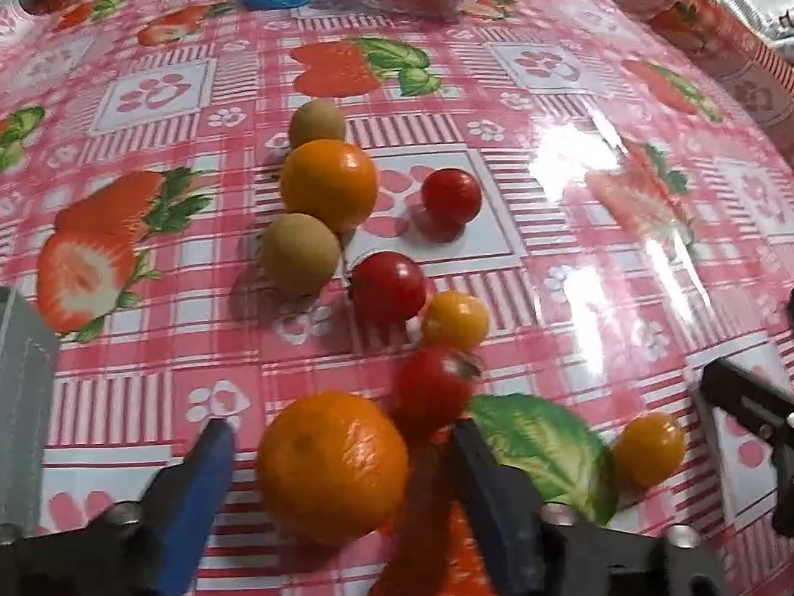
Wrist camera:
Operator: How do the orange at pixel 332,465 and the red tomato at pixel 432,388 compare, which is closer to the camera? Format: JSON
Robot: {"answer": "orange"}
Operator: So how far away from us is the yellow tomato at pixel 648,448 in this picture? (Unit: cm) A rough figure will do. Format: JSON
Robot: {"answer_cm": 11}
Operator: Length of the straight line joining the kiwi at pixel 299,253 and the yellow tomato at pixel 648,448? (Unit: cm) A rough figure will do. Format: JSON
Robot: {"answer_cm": 13}
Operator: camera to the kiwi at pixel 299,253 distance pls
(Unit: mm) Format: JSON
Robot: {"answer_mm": 138}
